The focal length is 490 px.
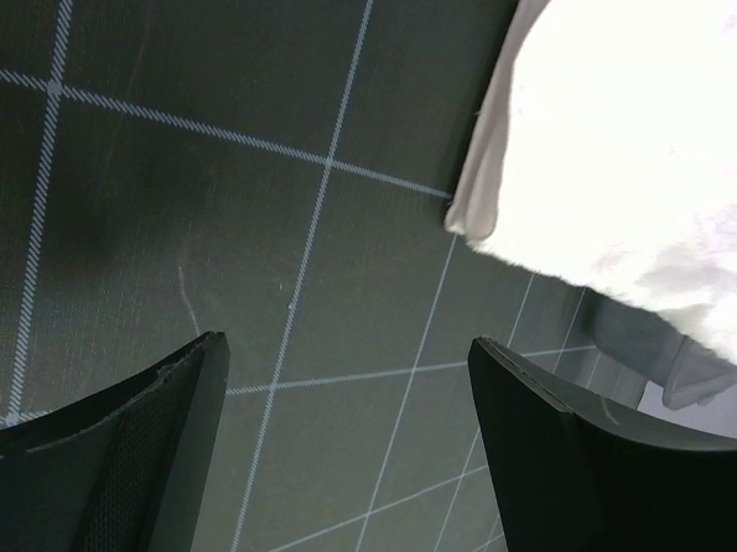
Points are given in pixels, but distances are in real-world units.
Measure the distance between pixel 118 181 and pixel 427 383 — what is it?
0.744 ft

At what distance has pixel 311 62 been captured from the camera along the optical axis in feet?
0.62

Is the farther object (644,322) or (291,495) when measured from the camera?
(644,322)

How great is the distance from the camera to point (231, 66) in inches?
6.71

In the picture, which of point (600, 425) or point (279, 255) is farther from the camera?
point (279, 255)

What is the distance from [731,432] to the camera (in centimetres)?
70.1

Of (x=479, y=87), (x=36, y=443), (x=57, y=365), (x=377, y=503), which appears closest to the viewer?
(x=36, y=443)

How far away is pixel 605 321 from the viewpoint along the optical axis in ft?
1.48

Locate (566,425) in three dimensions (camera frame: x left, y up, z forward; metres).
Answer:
(-0.033, -0.025, 0.081)

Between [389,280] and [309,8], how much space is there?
0.442 ft

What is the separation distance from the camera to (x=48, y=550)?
0.207ft

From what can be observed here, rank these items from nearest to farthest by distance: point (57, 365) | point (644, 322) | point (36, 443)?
point (36, 443), point (57, 365), point (644, 322)

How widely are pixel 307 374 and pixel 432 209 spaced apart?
0.11m

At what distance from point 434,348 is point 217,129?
19.5cm

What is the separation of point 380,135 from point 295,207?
0.180ft

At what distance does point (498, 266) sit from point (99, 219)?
9.80 inches

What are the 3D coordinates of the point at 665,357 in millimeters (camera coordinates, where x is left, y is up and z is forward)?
(-246, -67, 403)

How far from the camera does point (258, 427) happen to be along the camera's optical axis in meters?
0.23

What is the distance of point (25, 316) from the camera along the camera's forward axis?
151 mm

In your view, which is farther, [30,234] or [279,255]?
[279,255]

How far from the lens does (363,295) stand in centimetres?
25.2

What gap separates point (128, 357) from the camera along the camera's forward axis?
17.8 cm

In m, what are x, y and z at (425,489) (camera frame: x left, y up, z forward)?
(-0.043, -0.163, 0.367)
